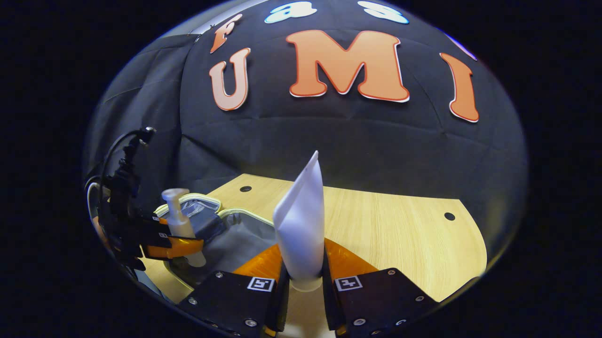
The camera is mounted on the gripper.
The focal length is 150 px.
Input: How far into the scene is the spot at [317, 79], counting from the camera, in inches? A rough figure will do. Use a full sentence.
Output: In camera coordinates, the spot at [317, 79] has a depth of 14 in.
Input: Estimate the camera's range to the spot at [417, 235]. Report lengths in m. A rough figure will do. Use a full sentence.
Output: The depth of the spot at [417, 235] is 0.30 m.
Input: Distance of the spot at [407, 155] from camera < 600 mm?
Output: Yes
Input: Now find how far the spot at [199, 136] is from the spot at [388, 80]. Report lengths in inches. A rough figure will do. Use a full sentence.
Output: The estimated distance from the spot at [199, 136] to the spot at [388, 80] is 36 in.
